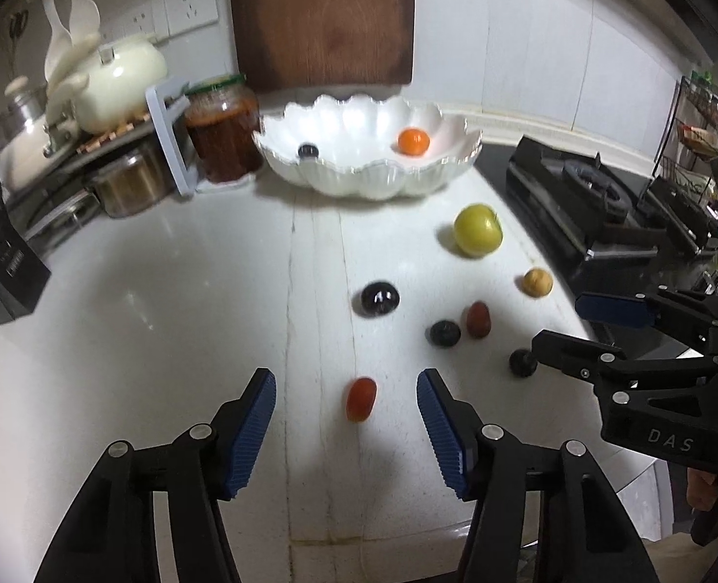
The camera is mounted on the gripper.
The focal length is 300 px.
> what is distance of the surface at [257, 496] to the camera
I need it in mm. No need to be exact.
143 millimeters
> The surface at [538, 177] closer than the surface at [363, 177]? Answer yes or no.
no
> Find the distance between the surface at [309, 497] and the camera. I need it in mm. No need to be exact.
146 millimeters
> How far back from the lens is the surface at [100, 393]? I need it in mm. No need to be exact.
175 millimeters
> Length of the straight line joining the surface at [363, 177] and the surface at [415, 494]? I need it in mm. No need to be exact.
253 millimeters
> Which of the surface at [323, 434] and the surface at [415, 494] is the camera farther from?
the surface at [323, 434]
